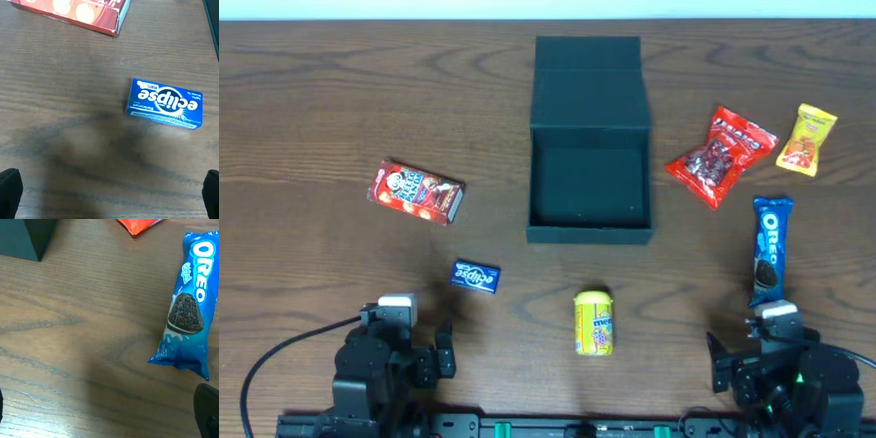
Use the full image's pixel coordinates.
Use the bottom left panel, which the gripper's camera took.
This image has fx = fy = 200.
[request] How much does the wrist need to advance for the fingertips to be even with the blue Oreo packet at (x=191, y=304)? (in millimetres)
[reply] 110mm
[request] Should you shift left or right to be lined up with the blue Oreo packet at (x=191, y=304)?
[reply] Right
